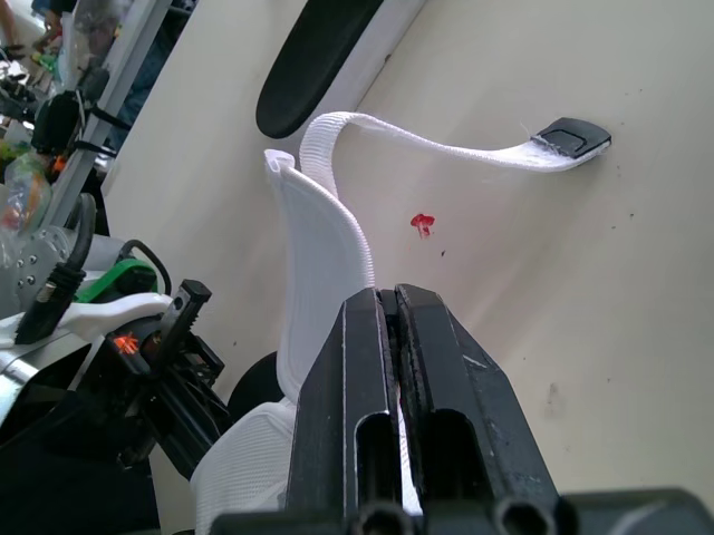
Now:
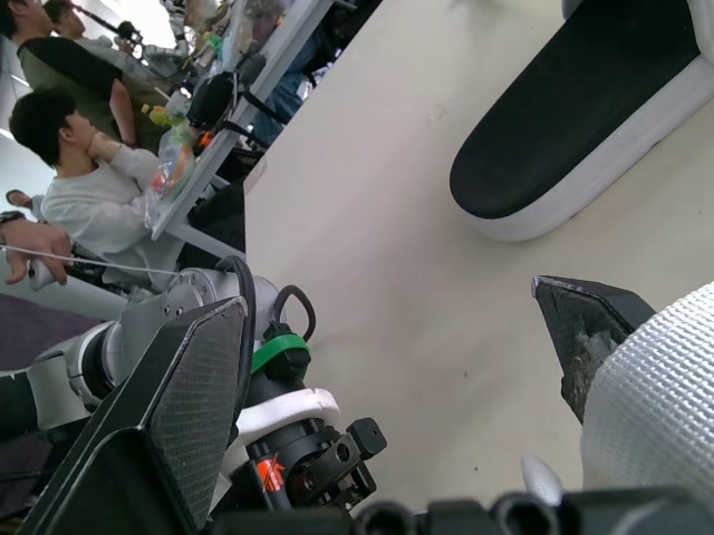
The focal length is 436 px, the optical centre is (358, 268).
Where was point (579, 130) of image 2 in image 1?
[332, 53]
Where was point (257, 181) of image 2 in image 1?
[113, 181]
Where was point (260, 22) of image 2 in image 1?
[95, 36]
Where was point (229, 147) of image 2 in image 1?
[87, 168]
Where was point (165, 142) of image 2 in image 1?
[11, 173]
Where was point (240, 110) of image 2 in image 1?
[91, 128]
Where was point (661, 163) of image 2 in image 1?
[393, 69]
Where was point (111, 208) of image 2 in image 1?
out of view
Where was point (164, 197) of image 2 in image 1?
[22, 232]
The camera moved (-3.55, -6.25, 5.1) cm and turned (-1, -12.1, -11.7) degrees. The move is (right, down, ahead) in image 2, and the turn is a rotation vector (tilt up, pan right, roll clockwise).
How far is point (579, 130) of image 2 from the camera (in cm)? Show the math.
Match in image 1: (332, 53)
Lens distortion: small
With the camera's turn undone = (332, 53) rotated by (1, 12.1, 11.7) degrees = (471, 48)
Disparity in x = 471 − 579 = -108 px
Pixels from centre = 471 − 358 = 113 px
Depth = (focal length × move right − pixels from centre × move ahead) / disparity = (436 × (-3.55) − 113 × 5.1) / (-108) = (-1547.8 − 576.3) / (-108) = -2124.1 / (-108) = 19.7 cm
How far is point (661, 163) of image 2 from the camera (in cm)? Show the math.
Match in image 1: (393, 69)
Lens distortion: small
With the camera's turn undone = (393, 69) rotated by (1, 12.1, 11.7) degrees = (533, 71)
Disparity in x = 533 − 661 = -128 px
Pixels from centre = 533 − 358 = 175 px
Depth = (focal length × move right − pixels from centre × move ahead) / disparity = (436 × (-3.55) − 175 × 5.1) / (-128) = (-1547.8 − 892.5) / (-128) = -2440.3 / (-128) = 19.1 cm
